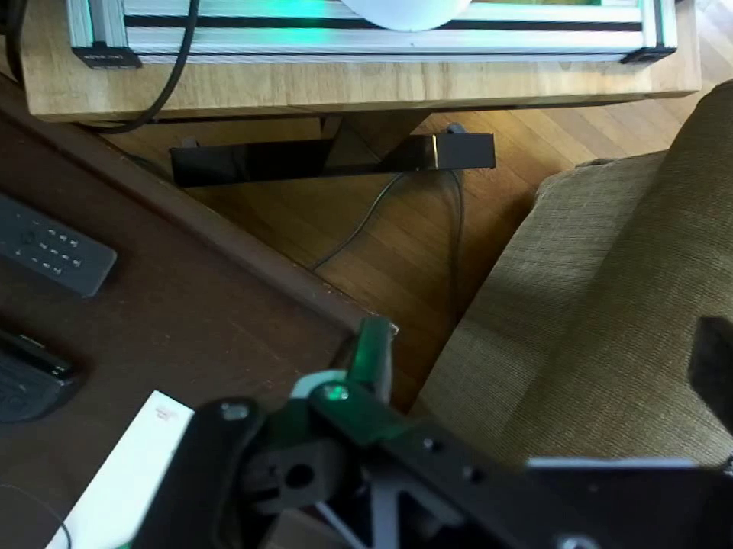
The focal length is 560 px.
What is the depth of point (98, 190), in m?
0.499
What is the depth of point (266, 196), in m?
1.180
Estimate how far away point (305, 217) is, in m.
1.202
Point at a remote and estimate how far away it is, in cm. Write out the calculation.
Pixel: (22, 232)
Edge pixels: (4, 256), (29, 207)
Size in the image = √((29 - 4)² + (256 - 207)²) = 55 px
True size ≈ 4.6 cm
Depth = focal length · true size / size in the image = 560 · 4.6 / 55 = 46.8 cm
